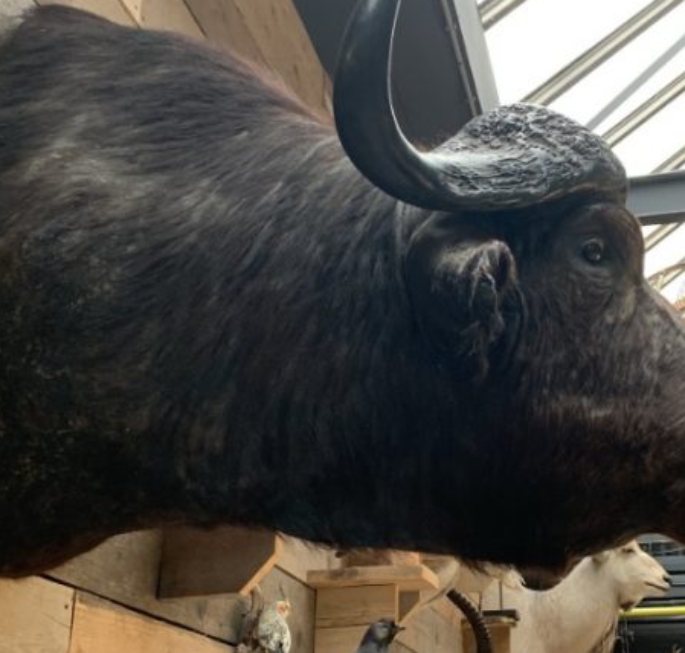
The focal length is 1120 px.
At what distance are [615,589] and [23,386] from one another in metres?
4.90

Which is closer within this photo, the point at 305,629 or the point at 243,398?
the point at 243,398

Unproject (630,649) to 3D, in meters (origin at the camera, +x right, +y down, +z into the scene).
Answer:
(3.33, 3.73, 12.79)

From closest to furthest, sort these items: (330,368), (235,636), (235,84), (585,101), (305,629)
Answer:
(330,368) → (235,84) → (235,636) → (305,629) → (585,101)

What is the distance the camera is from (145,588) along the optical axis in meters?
1.67

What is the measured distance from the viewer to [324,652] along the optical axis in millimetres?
2572

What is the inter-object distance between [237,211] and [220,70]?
0.31 meters

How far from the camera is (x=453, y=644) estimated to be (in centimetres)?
479

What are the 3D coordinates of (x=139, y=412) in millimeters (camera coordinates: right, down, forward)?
(-211, 90, 1166)

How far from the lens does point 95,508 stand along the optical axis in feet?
4.03

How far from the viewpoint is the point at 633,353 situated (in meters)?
1.14

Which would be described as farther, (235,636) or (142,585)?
(235,636)

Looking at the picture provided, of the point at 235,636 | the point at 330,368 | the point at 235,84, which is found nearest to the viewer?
the point at 330,368

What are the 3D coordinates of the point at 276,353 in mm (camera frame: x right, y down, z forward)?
(-68, 28, 1152)

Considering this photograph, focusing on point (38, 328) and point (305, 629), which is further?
point (305, 629)

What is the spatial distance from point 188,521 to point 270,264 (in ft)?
0.98

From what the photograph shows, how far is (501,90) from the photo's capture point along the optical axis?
4177mm

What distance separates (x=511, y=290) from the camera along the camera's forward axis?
111cm

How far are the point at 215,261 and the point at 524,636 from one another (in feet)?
14.5

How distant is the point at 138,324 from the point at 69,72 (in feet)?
1.25

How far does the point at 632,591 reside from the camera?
564 centimetres

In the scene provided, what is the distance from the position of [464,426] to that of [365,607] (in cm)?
155

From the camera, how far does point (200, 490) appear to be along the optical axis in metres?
1.17
